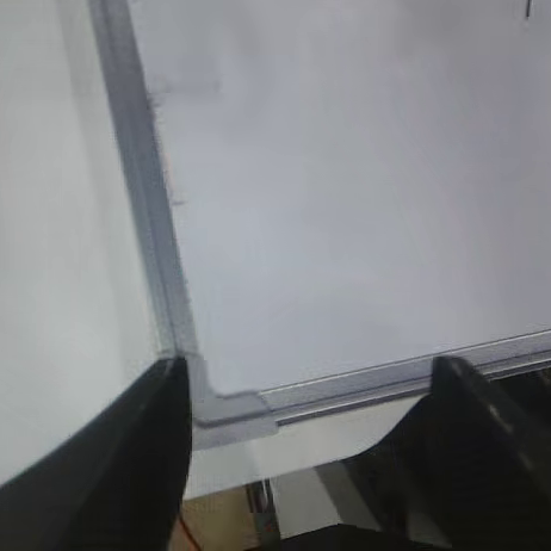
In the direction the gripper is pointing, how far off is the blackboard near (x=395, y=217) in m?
0.173

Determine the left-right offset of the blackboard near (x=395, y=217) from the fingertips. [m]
right 0.044

